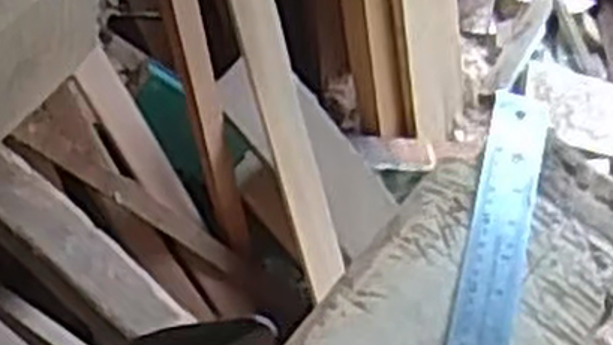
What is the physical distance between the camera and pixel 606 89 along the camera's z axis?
5.188ft

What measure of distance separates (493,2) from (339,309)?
1.067 metres

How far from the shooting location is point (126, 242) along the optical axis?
42.12 inches

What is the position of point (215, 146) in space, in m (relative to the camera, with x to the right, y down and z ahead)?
(-0.089, -0.025, 1.077)

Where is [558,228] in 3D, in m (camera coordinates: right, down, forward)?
(0.154, 0.036, 0.717)

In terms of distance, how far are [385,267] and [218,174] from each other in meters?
0.459

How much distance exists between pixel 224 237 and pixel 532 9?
0.720 metres

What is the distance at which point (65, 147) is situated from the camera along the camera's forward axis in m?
0.928

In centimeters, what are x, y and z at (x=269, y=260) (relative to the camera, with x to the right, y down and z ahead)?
(-4.6, 10.6, 133.8)

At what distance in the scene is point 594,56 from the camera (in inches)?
66.56

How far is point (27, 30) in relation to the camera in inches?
28.40

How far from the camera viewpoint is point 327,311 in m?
0.657

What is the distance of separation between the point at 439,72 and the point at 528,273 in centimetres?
79.1

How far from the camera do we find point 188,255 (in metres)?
1.145

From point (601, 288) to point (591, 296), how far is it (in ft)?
0.035

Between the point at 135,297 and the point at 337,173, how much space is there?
39.8 cm

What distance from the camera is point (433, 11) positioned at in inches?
54.10

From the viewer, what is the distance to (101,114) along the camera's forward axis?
41.20 inches
